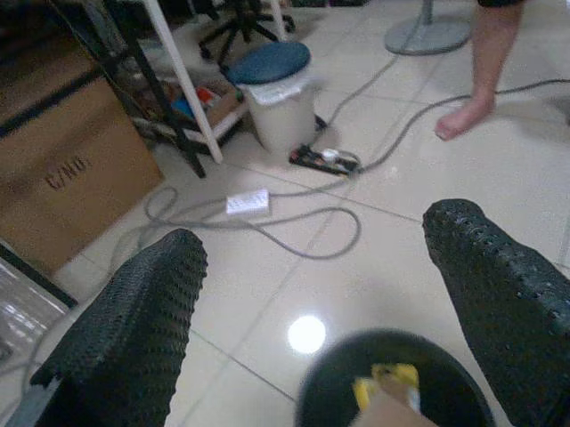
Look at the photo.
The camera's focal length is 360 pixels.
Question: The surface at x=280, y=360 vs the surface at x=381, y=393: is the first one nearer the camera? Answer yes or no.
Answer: No.

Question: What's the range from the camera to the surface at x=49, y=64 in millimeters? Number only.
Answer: 921

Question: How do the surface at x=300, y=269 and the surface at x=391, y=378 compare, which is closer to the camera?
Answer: surface at x=391, y=378

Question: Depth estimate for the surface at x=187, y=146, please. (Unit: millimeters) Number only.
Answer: 1220

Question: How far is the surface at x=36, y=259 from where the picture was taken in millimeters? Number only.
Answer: 1069

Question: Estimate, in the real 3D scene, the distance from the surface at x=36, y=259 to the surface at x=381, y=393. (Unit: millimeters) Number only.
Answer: 1043

